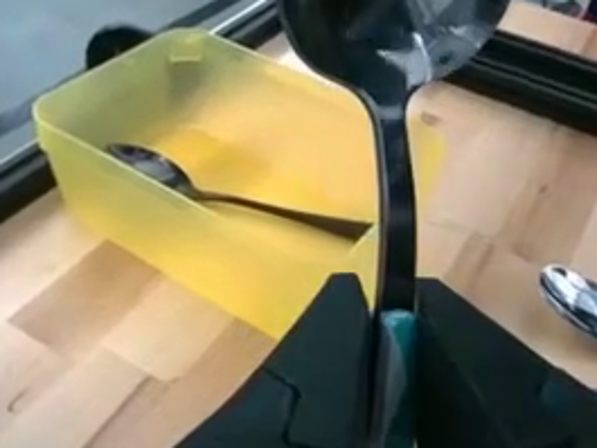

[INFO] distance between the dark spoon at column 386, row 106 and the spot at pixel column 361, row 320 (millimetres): 27
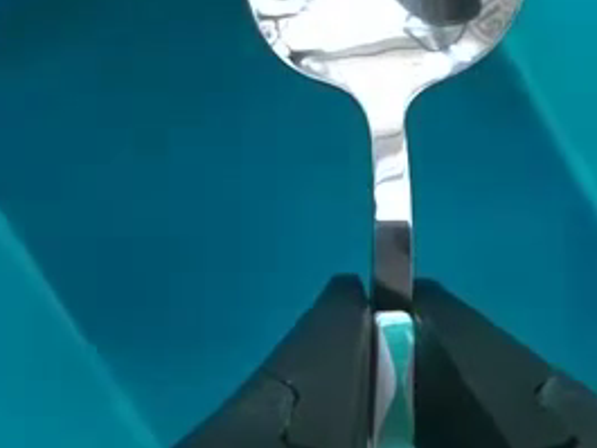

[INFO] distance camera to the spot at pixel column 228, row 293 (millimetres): 152
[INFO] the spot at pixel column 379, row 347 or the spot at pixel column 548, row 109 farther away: spot at pixel column 548, row 109
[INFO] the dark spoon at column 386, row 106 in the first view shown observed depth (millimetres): 91
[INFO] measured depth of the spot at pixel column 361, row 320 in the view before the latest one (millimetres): 89
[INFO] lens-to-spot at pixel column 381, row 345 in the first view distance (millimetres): 91
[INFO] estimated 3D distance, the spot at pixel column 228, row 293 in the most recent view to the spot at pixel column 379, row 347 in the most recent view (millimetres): 67
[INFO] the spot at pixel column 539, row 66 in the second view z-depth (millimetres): 142
